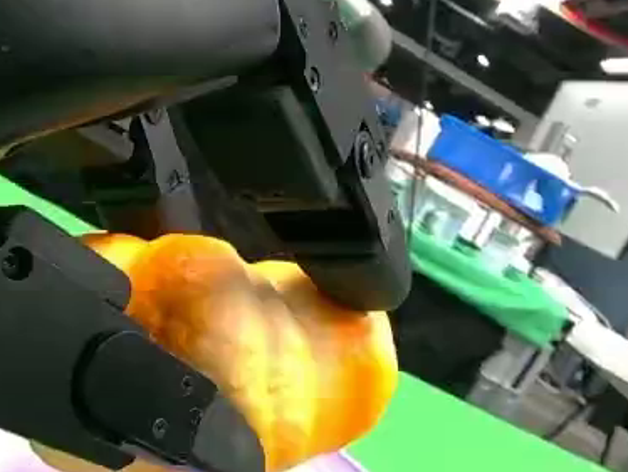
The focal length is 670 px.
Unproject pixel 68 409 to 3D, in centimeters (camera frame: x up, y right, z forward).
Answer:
(-2.5, -3.5, 9.4)

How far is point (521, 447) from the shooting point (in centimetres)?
54.4

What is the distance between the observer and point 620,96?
1.427 metres

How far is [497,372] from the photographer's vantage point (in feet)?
3.215

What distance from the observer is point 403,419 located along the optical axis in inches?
18.17

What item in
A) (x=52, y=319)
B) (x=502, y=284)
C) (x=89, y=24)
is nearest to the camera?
(x=89, y=24)

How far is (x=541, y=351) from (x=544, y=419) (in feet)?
8.221

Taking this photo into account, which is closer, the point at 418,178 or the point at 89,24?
the point at 89,24

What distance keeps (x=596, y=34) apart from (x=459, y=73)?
1182 millimetres

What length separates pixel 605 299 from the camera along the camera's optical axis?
1742 mm

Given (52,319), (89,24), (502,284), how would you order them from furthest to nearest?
(502,284), (52,319), (89,24)

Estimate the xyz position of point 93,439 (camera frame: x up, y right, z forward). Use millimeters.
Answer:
(-31, -33, 98)

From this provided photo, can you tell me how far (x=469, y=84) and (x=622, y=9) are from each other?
1.369m

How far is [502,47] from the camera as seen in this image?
604.6 centimetres

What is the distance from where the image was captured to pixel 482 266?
0.970 meters

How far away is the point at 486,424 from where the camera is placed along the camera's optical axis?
554 mm

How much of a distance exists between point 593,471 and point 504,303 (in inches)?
14.48

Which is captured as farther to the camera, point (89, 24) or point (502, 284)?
point (502, 284)

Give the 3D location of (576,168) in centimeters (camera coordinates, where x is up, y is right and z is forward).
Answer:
(14.5, 56.3, 143.6)

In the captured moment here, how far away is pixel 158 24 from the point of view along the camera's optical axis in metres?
0.072

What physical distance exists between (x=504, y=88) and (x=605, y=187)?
200.77 inches

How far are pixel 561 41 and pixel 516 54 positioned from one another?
1.324ft
